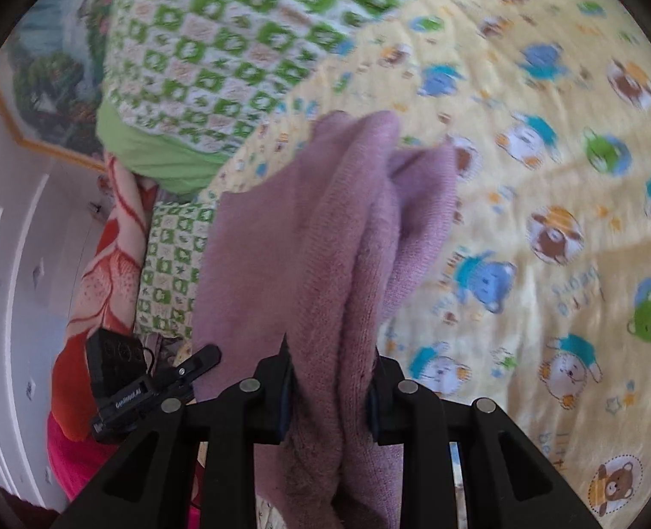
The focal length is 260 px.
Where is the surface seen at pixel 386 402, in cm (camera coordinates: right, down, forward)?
(2.0, 4.4, 7.5)

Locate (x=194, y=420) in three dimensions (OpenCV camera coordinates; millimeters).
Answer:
(-41, 49, 64)

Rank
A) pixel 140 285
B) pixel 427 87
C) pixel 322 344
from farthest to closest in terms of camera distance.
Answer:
pixel 140 285 > pixel 427 87 > pixel 322 344

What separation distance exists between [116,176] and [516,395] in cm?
84.5

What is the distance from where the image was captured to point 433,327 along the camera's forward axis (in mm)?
144

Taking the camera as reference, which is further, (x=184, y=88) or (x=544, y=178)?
(x=184, y=88)

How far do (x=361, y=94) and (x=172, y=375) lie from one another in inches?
11.35

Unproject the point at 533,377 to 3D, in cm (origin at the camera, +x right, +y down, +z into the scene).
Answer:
(10.2, 5.5, 9.1)

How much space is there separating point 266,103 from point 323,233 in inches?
14.34

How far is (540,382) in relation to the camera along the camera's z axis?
86 millimetres

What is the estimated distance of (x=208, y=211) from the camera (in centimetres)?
56.5

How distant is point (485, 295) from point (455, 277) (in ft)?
0.07

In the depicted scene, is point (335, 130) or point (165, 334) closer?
point (335, 130)

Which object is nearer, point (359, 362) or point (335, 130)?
point (359, 362)

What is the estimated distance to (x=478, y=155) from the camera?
0.13 metres

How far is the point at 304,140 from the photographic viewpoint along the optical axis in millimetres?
273

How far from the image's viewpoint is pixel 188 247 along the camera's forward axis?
0.55 m

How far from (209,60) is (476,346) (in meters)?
0.42

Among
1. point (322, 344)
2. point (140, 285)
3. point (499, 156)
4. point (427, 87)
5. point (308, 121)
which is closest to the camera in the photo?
point (322, 344)

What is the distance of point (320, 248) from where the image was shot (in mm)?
91

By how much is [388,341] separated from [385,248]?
9.5cm

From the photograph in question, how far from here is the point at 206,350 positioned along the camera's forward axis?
18.8cm

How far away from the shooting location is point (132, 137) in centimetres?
40.9
